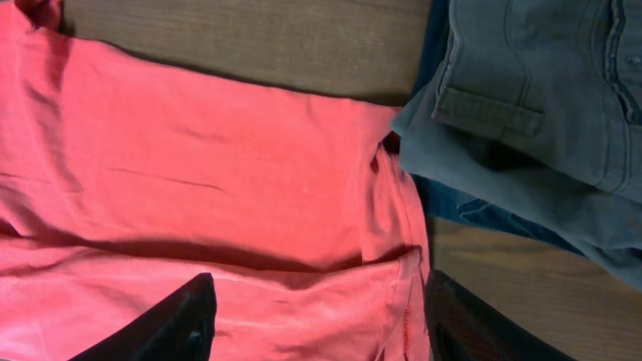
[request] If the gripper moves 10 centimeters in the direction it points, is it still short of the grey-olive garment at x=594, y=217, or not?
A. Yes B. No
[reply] B
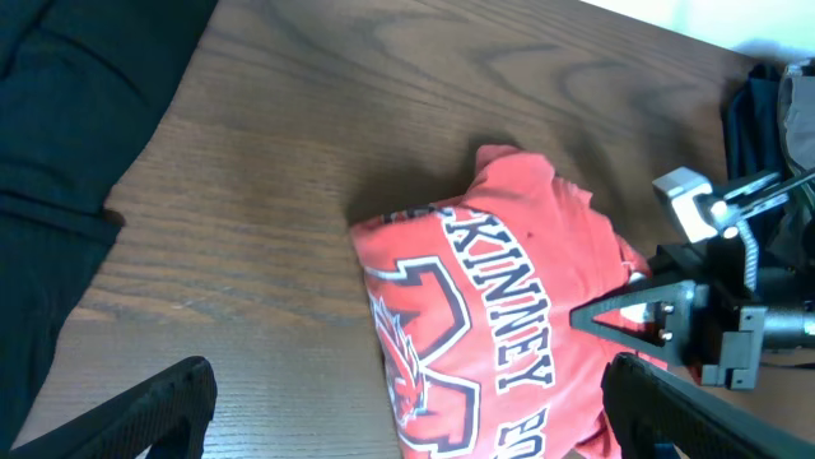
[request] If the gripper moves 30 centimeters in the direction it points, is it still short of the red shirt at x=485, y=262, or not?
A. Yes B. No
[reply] B
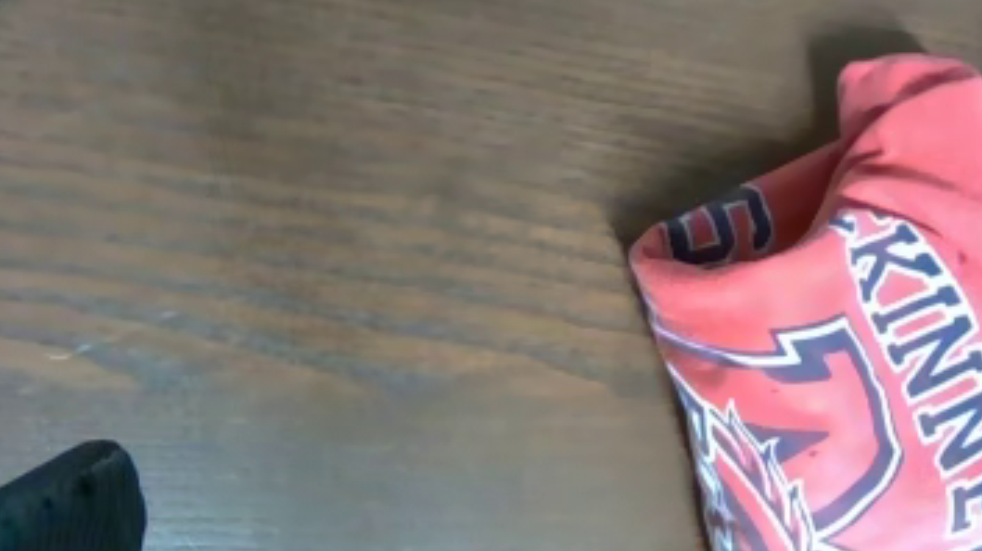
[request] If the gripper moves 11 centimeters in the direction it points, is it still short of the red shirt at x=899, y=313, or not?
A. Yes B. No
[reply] A
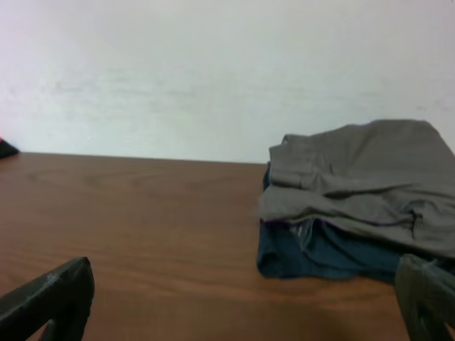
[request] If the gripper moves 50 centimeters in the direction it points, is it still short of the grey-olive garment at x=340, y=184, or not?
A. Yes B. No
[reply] B
